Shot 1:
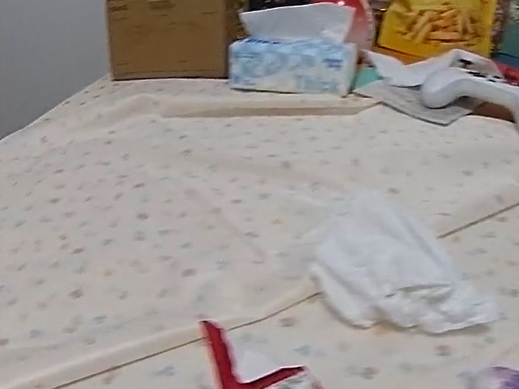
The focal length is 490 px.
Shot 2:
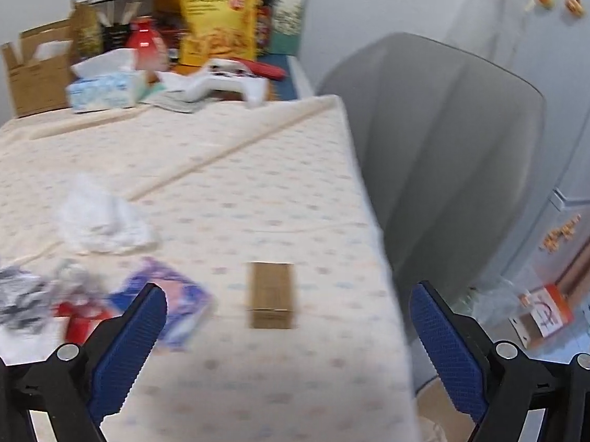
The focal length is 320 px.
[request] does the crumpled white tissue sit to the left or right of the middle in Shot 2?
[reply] left
